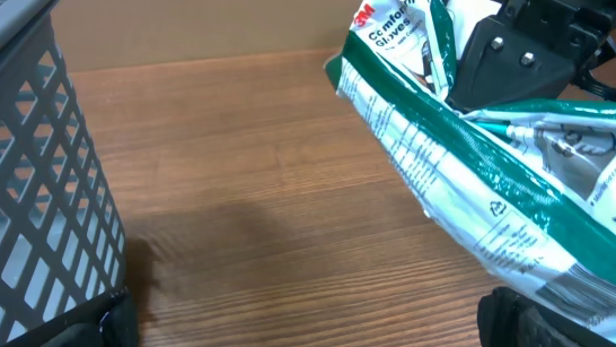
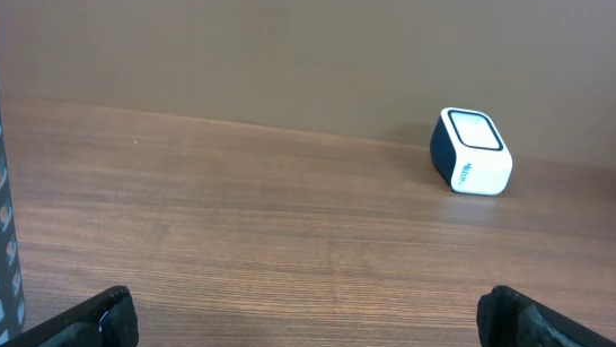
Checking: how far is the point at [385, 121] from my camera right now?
Roughly 63 cm from the viewpoint.
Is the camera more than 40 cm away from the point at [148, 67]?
yep
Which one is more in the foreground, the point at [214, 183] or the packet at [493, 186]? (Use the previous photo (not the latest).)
The nearer one is the packet at [493, 186].
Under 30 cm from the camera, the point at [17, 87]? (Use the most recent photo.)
nope
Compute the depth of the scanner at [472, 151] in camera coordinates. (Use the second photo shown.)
The depth is 51 cm.
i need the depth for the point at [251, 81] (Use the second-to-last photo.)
Its depth is about 66 cm.
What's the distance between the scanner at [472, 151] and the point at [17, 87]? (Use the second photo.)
Somewhere around 70 cm.
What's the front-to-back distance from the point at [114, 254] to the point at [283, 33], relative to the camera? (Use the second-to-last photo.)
39 cm.
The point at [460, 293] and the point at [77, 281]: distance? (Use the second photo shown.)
roughly 34 cm
